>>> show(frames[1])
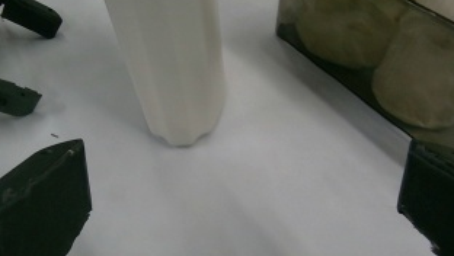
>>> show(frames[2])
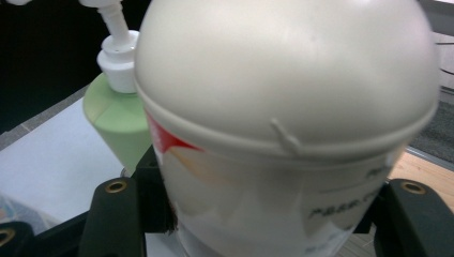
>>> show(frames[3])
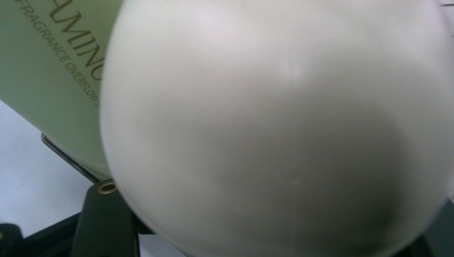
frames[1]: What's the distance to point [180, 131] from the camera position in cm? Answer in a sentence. It's 19.8 cm away.
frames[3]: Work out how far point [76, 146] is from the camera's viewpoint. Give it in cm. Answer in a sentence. I'd estimate 11.7 cm.
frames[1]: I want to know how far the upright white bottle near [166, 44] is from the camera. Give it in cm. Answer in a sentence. It's 15.6 cm away.
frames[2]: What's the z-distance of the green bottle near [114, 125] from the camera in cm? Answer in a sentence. It's 13.8 cm away.
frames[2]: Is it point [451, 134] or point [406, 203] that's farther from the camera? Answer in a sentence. Point [451, 134] is more distant.
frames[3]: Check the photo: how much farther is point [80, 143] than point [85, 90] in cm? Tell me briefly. 3.5 cm behind.
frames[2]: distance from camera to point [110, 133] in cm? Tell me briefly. 14.0 cm.
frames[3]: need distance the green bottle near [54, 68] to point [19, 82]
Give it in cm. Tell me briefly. Somewhere around 1.6 cm.
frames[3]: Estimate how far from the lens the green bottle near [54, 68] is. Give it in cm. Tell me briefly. About 7.9 cm from the camera.
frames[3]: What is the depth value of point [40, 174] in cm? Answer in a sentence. It's 22.6 cm away.
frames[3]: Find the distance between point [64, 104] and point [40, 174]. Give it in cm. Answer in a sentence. I'd say 18.6 cm.
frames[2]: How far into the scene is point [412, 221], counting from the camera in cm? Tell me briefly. Somewhere near 5.7 cm.
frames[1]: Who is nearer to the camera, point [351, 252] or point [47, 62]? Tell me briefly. Point [351, 252], it seems.
